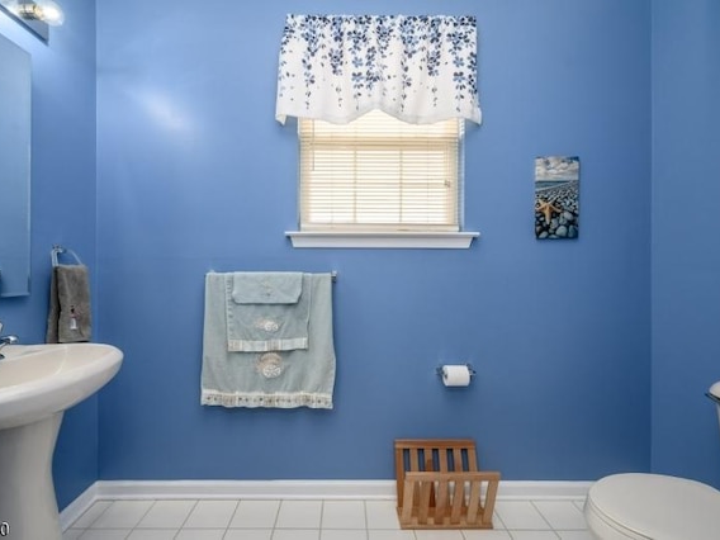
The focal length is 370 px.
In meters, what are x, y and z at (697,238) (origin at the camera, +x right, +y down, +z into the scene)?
(1.37, -0.13, 1.54)

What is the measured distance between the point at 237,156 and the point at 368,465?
155 cm

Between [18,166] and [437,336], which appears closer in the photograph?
[18,166]

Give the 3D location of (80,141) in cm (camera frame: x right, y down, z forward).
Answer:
(-122, -56, 155)

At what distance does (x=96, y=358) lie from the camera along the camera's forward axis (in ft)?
3.63

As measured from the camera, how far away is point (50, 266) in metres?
1.41

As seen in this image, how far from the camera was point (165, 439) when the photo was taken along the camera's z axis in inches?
65.2

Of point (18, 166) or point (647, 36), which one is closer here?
point (18, 166)

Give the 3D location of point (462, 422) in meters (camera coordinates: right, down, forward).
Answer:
(0.47, 0.71, 1.71)

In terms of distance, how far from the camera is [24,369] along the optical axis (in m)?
1.05

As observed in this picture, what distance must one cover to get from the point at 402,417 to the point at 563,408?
0.75 meters

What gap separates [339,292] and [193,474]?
1.08m

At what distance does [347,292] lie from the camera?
168cm

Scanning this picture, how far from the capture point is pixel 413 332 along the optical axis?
170cm

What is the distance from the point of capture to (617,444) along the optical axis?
5.73 feet

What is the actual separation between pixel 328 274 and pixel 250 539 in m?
1.10

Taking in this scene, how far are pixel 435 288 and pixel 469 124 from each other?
767 millimetres

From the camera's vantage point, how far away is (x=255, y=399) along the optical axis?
5.33ft

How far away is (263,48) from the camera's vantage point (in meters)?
1.65

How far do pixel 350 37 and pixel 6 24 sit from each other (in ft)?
4.14

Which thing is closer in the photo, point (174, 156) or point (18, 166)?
point (18, 166)
